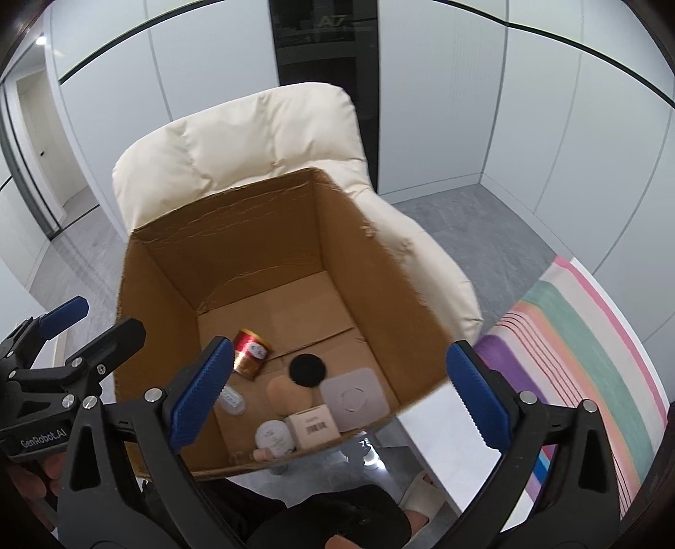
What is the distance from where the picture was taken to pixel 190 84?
55.2 centimetres

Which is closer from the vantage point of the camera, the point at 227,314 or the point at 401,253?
the point at 401,253

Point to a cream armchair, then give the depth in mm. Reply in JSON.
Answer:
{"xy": [236, 139], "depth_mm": 423}

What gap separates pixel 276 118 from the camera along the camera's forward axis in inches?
17.06

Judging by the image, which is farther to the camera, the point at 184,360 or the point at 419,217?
the point at 419,217

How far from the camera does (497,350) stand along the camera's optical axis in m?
0.316

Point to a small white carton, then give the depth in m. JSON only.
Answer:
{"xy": [312, 425], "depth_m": 0.266}

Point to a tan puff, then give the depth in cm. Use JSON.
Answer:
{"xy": [283, 392], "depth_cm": 32.2}

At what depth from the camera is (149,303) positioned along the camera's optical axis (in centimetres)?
25.7

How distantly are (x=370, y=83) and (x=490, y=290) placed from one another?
2.989 feet

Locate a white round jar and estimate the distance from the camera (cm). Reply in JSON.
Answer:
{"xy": [275, 437], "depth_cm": 28.3}

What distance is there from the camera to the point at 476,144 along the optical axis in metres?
1.150

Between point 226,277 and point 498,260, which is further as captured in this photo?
point 498,260

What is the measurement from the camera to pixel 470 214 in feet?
3.904

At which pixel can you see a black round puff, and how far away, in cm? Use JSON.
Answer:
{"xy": [307, 370], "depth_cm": 33.8}

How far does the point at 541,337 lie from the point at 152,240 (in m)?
0.602

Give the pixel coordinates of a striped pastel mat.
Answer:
(591, 350)

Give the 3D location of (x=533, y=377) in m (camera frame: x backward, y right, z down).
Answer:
(-0.278, 0.289, 0.165)

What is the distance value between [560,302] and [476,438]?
30.3 cm

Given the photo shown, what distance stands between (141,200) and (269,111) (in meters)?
0.294

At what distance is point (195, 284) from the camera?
38.1cm

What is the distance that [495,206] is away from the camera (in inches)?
48.49

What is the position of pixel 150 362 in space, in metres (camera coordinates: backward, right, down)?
(-0.214, -0.204, 0.104)
